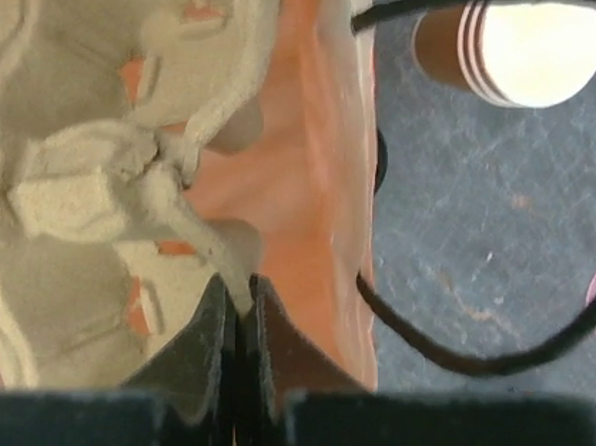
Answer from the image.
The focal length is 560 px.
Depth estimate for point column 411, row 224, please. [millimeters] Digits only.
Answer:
496
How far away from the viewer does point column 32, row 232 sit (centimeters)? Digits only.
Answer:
14.8
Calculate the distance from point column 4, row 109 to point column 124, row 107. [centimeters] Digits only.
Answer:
4.0
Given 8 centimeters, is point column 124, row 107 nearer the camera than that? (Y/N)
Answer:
N
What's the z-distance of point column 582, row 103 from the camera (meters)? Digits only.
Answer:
0.514
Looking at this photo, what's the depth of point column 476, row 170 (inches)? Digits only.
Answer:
19.7
